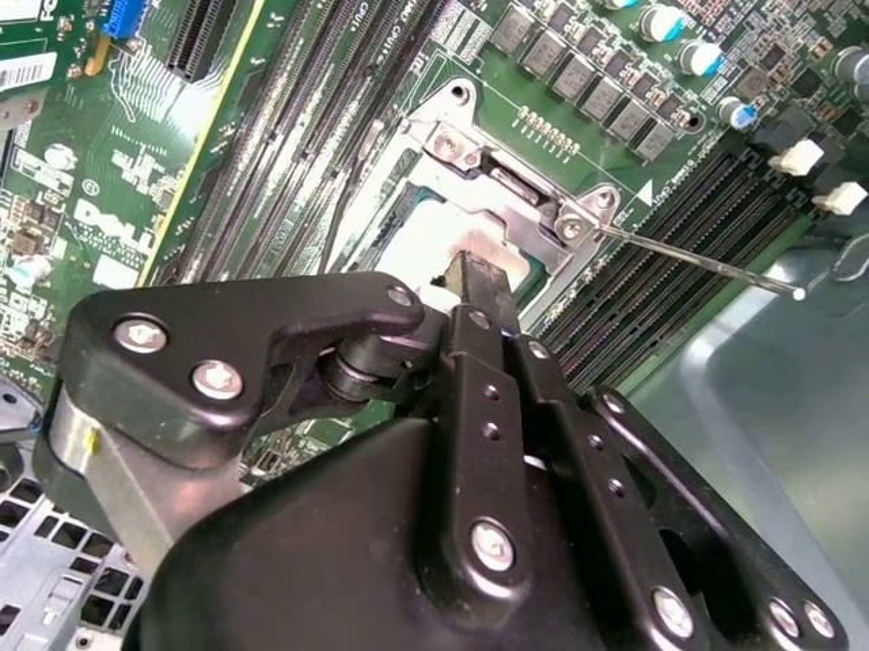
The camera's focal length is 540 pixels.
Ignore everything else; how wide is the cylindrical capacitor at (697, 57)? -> Around 1.1 centimeters
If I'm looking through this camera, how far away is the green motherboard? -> Around 16.3 centimeters
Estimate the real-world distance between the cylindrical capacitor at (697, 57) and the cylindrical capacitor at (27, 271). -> Around 22.3 centimeters
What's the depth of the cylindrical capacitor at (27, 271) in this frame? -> Around 18.7 centimeters
